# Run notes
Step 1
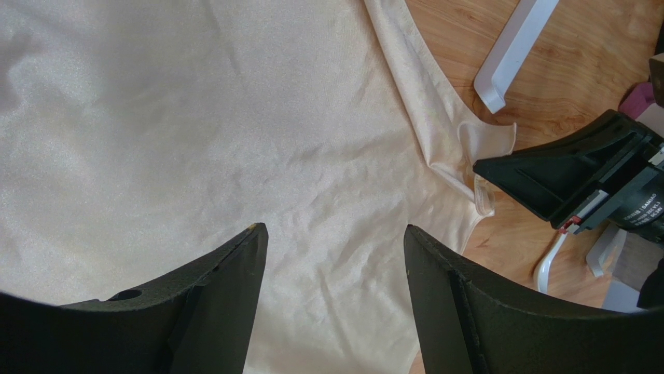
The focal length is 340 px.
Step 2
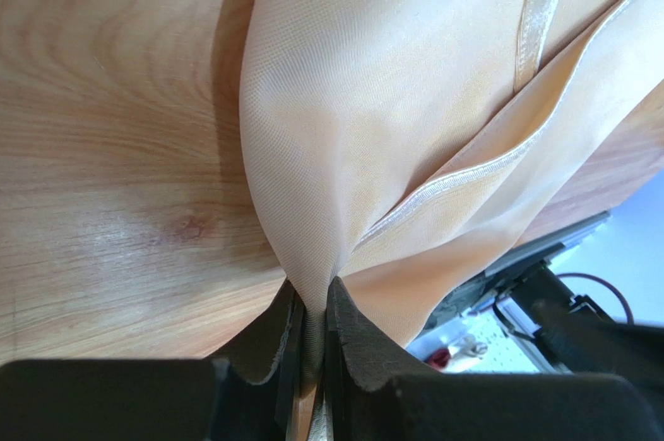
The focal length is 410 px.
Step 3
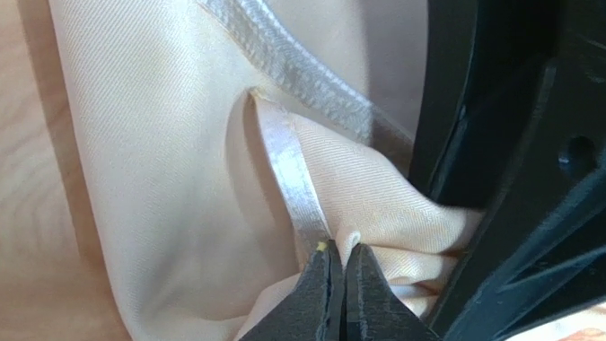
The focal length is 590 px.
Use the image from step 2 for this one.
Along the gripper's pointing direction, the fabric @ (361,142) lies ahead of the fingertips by 9 millimeters.
